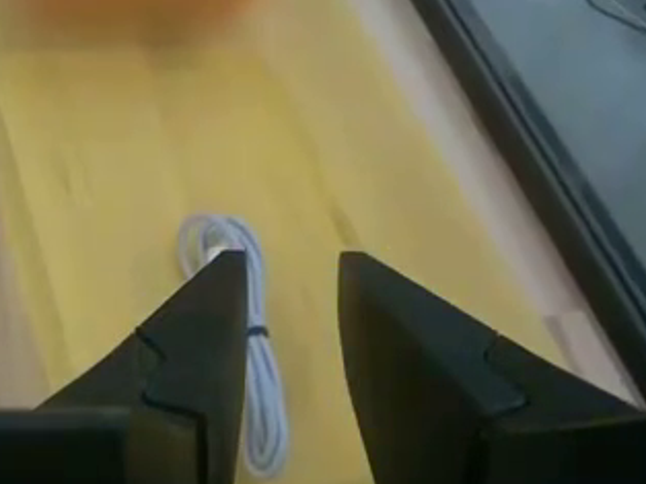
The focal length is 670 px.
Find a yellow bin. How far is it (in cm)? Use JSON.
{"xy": [184, 87], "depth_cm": 36.3}
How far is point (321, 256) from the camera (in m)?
0.335
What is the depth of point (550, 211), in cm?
40.9
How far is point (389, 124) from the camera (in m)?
0.337
